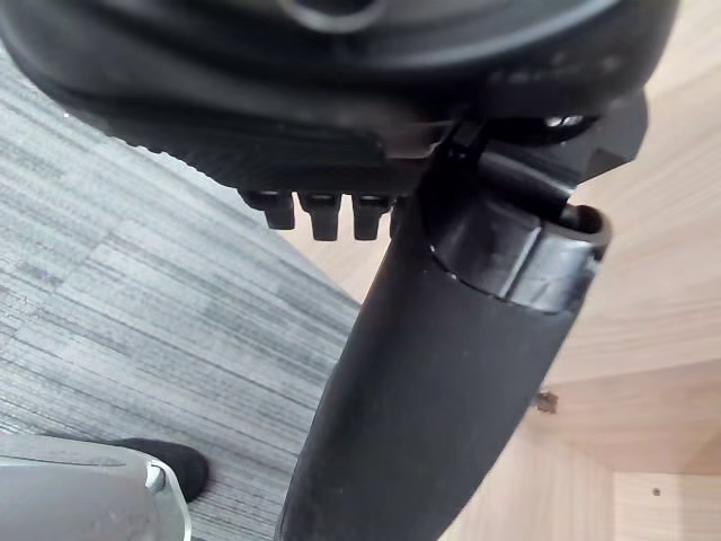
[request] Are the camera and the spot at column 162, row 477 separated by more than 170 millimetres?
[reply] yep
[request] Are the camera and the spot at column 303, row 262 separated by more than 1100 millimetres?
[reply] nope
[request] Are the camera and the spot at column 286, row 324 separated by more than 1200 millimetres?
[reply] nope
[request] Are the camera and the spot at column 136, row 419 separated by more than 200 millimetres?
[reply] yep
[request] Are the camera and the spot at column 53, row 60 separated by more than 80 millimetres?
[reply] nope
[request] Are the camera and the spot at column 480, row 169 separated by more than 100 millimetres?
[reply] nope
